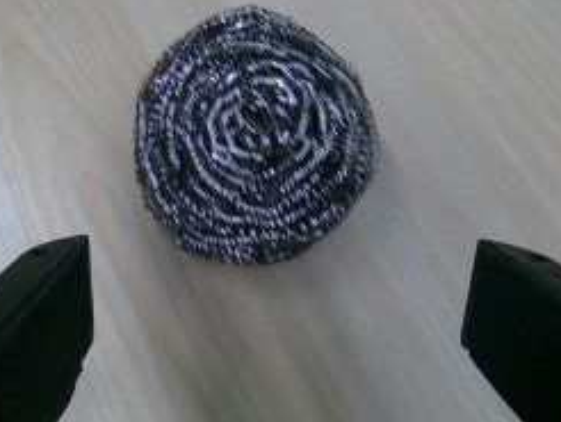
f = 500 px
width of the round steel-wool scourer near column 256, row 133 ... 5.8 cm
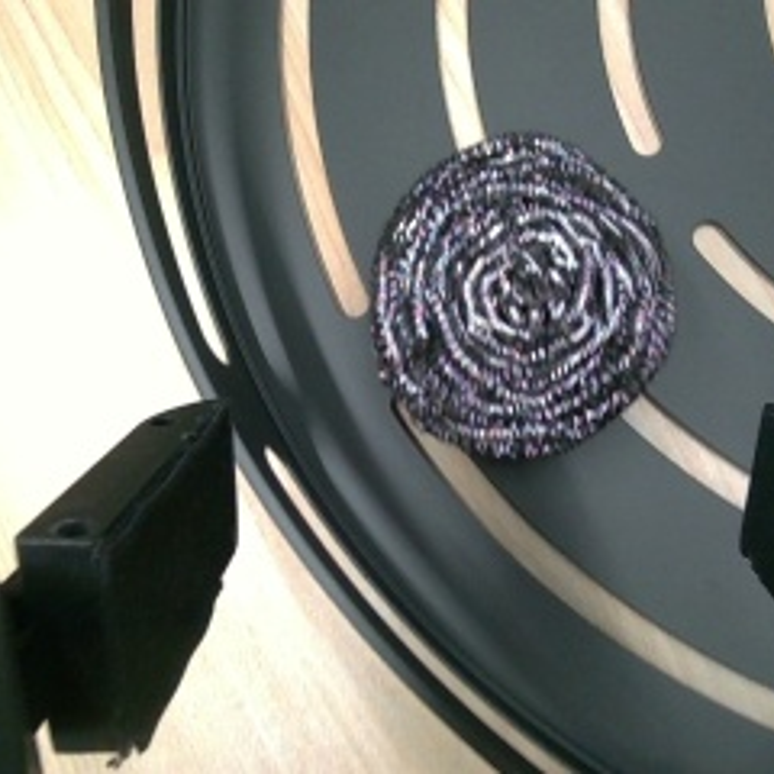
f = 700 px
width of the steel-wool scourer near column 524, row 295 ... 5.9 cm
